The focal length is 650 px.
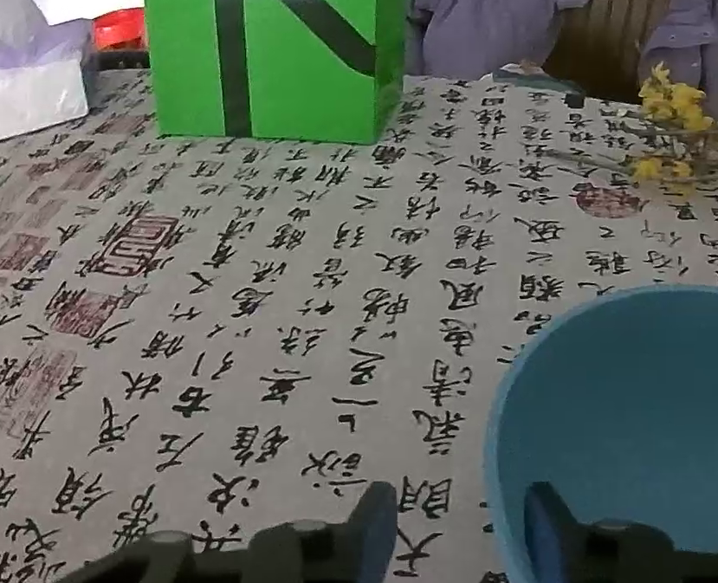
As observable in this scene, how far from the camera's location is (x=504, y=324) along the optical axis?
0.315 metres

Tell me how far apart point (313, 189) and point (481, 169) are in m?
0.116

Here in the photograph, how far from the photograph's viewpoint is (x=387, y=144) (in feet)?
1.524

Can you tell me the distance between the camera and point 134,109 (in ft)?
1.814

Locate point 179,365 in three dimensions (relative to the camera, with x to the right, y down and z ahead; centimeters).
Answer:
(-8.7, 3.4, 30.4)

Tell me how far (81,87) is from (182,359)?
35.6 cm

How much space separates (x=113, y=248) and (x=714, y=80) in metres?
1.037

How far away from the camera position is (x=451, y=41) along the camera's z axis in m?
1.034

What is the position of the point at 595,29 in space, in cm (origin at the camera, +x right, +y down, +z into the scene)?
(37.8, -44.5, 97.0)

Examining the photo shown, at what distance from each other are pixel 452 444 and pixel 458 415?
0.054 feet

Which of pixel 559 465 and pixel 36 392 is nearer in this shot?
pixel 559 465

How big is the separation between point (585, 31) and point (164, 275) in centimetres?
89.5

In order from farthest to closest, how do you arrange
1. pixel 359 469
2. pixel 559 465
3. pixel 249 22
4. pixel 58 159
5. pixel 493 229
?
pixel 58 159 > pixel 249 22 > pixel 493 229 > pixel 359 469 > pixel 559 465

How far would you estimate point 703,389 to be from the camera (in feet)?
0.718

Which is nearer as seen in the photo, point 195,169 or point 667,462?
point 667,462

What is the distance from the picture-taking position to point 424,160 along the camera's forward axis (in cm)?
44.4

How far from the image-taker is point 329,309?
1.082 ft

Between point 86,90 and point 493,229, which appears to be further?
point 86,90

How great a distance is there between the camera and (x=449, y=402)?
279 mm

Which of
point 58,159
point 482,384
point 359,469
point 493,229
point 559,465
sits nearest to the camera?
point 559,465

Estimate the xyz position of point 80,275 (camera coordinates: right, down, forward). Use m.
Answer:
(-0.168, -0.012, 0.365)

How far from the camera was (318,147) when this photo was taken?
0.468 metres

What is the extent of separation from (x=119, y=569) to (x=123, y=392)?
0.732 feet
